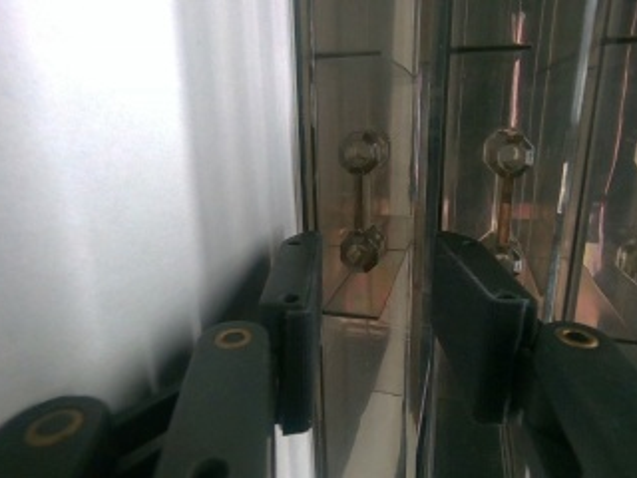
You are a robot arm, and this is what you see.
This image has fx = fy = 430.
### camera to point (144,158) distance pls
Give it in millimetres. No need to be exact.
Point (144,158) lies at roughly 63 millimeters from the camera.

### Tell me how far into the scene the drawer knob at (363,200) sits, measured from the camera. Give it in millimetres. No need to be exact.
In camera coordinates, the drawer knob at (363,200) has a depth of 98 millimeters.

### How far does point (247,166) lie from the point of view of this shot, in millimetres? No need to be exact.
Point (247,166) appears at a camera distance of 92 millimeters.

